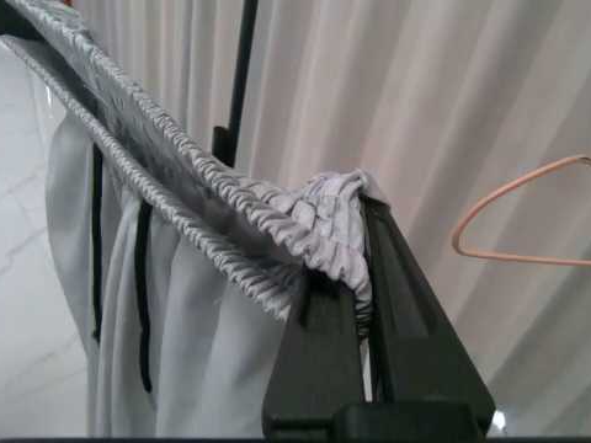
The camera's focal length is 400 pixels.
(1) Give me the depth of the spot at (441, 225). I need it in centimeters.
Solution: Approximately 119.2 cm.
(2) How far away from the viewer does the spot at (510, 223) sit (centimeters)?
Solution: Estimated at 102.6 cm.
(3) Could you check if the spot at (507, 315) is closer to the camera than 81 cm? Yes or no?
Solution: No.
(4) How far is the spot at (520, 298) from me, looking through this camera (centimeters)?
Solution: I'd say 106.0 cm.
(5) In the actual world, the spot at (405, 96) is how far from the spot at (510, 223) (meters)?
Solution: About 0.477 m.
